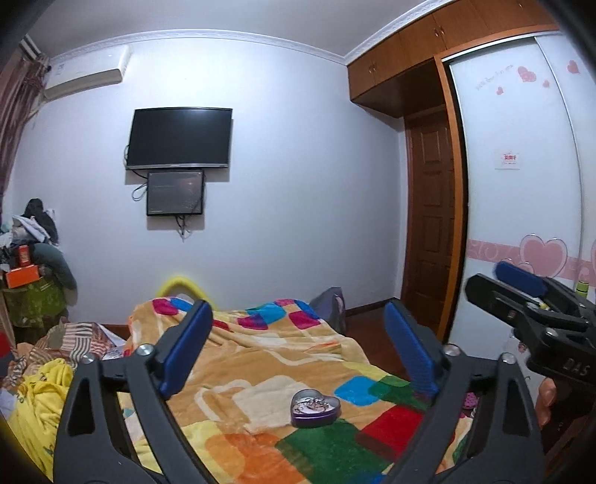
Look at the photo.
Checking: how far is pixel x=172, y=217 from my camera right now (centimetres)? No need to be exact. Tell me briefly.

About 137 cm from the camera.

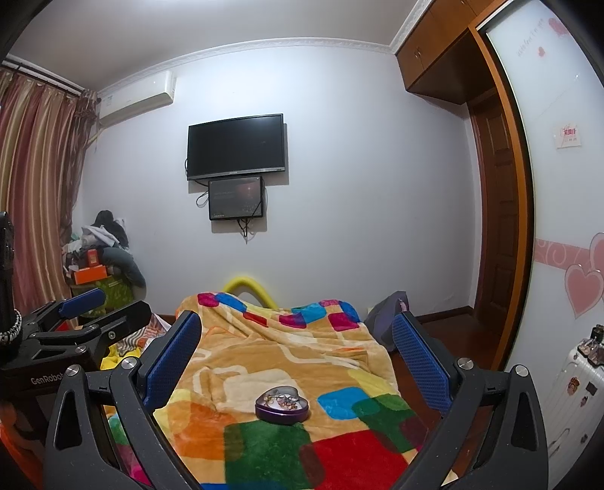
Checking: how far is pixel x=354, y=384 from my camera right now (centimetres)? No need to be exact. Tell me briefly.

About 46 cm from the camera.

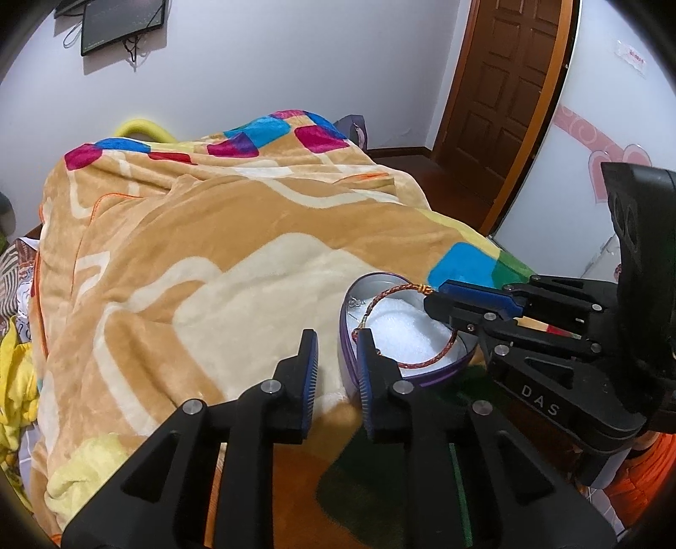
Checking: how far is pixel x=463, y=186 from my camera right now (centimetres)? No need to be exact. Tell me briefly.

About 174 cm from the camera.

